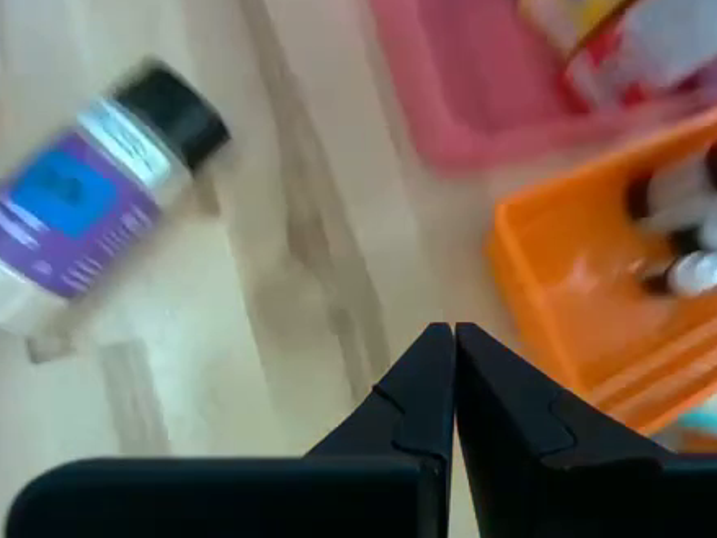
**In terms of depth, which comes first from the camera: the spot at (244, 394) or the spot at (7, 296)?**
The spot at (7, 296).

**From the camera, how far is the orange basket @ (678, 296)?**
~10.9 in.

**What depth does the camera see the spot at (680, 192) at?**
~9.6 in.

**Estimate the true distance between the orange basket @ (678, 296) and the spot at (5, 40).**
~13.9 in.

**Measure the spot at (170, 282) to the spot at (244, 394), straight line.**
~2.3 in.

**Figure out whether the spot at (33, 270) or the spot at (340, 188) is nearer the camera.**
The spot at (33, 270).

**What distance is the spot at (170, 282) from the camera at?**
~9.6 in.

